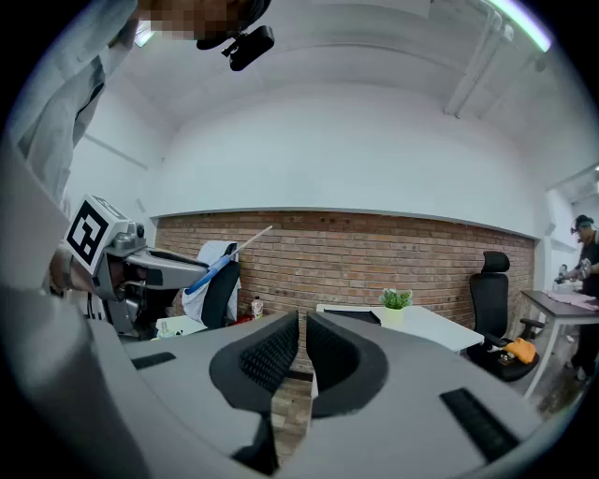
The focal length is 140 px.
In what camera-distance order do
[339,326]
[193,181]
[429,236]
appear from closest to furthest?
[339,326], [429,236], [193,181]

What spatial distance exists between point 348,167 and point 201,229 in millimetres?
1606

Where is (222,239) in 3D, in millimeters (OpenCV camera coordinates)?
(-806, 4, 1314)

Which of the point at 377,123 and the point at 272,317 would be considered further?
the point at 377,123

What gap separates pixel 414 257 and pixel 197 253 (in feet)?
6.916

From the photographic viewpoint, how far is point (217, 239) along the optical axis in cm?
132.8

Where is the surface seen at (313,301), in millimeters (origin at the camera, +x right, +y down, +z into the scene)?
(83, 485, 1050)

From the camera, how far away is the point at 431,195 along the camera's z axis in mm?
841

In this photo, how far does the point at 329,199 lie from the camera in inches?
38.89

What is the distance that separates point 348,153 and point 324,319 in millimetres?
1227

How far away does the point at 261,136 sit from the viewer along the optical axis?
1.134 m

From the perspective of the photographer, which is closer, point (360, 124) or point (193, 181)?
point (360, 124)

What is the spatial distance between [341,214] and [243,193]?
83.3cm

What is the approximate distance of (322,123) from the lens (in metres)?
1.062

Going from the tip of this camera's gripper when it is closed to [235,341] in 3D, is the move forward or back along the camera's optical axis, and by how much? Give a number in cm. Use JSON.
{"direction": "back", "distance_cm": 5.2}

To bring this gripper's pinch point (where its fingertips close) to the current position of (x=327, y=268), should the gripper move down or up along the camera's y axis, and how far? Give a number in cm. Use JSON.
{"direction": "down", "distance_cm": 16.6}

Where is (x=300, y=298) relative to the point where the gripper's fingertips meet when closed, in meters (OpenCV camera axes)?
(-0.005, 0.417, 0.965)

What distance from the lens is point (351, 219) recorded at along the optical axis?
1.081 metres

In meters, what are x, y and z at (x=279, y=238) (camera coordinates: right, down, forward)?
(-0.194, -0.012, 1.179)

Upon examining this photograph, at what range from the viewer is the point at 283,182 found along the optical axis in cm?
106.1

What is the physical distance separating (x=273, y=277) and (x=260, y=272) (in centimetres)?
12.8

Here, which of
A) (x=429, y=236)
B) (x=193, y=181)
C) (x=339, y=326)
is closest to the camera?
(x=339, y=326)

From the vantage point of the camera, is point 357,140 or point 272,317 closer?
point 272,317

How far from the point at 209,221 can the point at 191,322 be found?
1.022 m

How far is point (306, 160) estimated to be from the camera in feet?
3.435

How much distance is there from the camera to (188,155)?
1.322 meters

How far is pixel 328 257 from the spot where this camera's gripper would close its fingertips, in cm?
99.4
